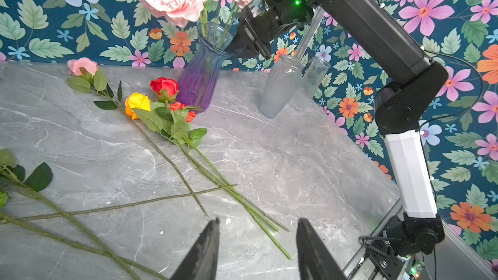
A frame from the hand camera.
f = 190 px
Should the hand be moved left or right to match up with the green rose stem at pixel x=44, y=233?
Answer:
left
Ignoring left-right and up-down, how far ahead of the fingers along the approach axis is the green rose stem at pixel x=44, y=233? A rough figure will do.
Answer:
12 centimeters
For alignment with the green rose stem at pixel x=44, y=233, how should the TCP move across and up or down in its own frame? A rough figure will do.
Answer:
31 centimeters left, 17 centimeters down
